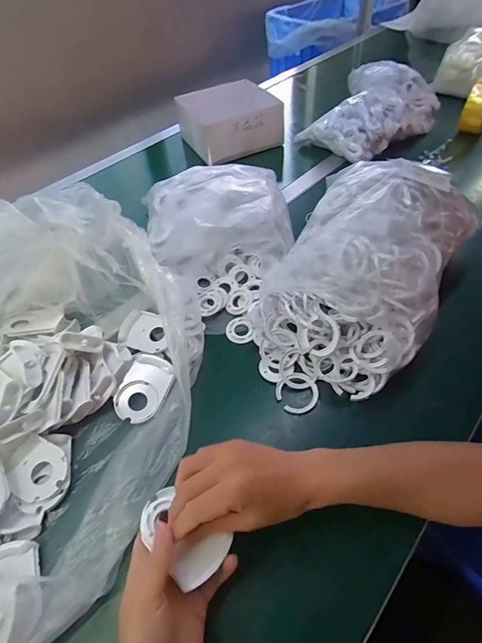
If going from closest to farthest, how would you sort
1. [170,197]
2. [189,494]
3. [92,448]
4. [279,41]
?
[189,494], [92,448], [170,197], [279,41]

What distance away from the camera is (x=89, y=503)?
37.9 centimetres

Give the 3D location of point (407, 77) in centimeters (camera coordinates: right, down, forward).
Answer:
(40.3, -58.9, 87.4)

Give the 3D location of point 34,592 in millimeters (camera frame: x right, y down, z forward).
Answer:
(-188, 245, 323)

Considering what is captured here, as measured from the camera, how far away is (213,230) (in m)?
0.573

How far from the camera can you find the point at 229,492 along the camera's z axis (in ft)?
0.908

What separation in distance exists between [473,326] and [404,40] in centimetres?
165.7

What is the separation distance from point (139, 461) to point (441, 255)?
1.471 ft

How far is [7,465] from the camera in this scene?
15.29 inches

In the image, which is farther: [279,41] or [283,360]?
[279,41]

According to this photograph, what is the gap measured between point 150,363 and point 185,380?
0.200 ft

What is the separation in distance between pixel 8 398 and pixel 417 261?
0.505m

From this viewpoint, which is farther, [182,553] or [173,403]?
[173,403]

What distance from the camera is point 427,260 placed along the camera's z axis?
1.452 ft

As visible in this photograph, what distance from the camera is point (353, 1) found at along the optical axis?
1835mm

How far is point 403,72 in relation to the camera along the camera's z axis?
862 millimetres

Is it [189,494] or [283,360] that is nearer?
[189,494]

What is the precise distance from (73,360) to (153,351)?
0.100m

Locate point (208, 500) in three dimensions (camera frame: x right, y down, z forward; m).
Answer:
(-0.026, 0.140, 0.279)

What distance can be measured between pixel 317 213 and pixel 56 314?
41.7 centimetres

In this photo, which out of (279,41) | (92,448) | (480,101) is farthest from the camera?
(279,41)

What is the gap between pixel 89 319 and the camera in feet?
1.801

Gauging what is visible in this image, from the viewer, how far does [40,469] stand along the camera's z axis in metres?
0.394
